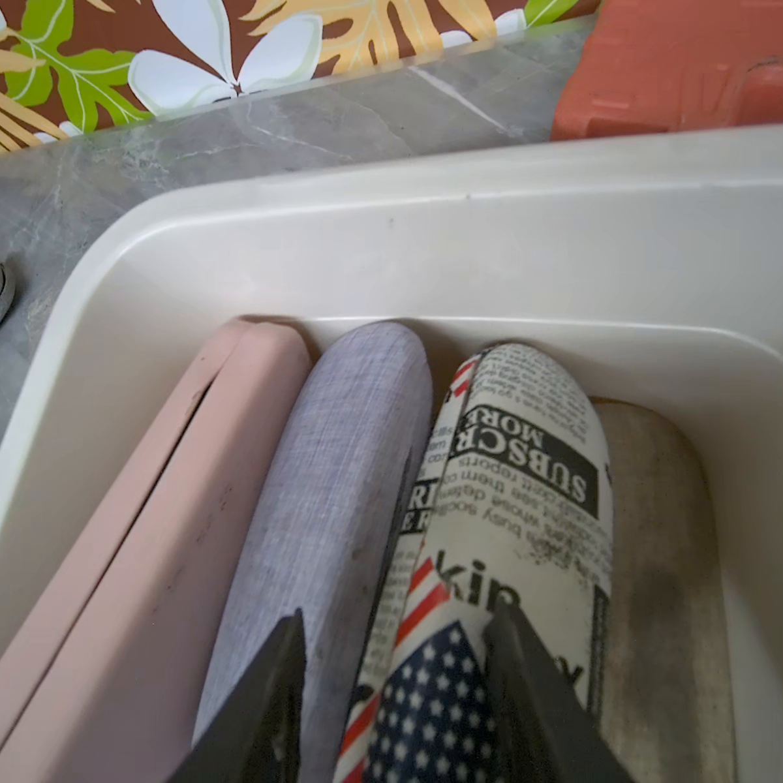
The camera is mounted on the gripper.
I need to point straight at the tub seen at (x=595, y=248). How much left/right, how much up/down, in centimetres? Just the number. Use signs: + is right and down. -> [5.0, -6.9]
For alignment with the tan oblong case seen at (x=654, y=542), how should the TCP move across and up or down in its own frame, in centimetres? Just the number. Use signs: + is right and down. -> [9.0, 2.1]
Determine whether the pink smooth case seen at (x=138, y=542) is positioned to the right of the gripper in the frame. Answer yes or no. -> No
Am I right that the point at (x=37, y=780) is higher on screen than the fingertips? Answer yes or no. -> No
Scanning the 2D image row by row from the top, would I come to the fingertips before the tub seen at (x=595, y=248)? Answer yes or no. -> No
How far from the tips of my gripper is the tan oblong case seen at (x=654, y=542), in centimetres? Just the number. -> 10.5
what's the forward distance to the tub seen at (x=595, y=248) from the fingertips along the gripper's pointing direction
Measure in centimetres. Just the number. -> 4.6
